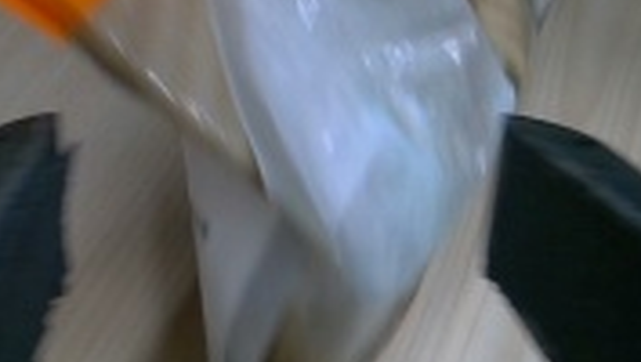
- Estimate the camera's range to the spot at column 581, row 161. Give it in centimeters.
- Maybe 9.4 centimeters.
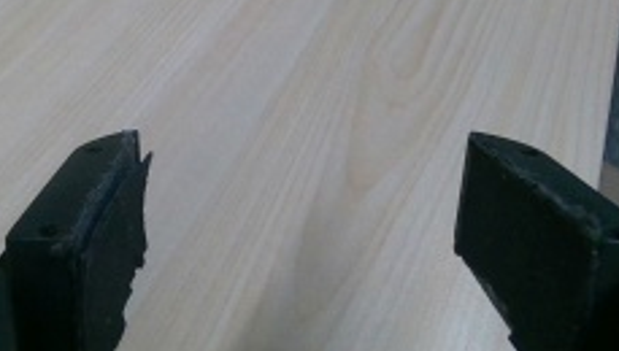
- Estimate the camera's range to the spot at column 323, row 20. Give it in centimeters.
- Maybe 21.7 centimeters.
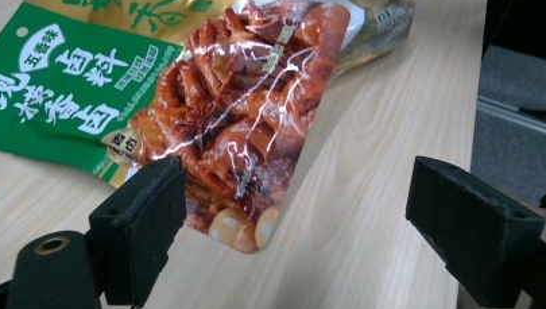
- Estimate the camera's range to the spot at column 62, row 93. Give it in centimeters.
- Maybe 18.7 centimeters.
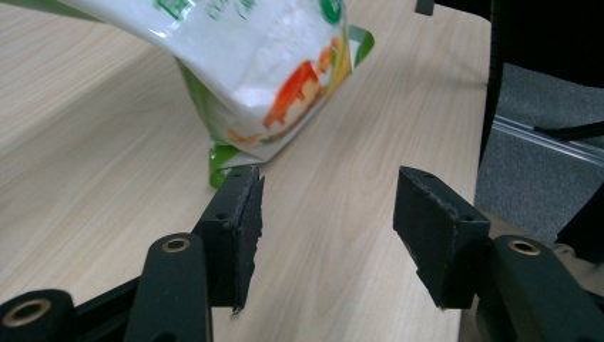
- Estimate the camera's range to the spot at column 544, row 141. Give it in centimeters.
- Maybe 114.7 centimeters.
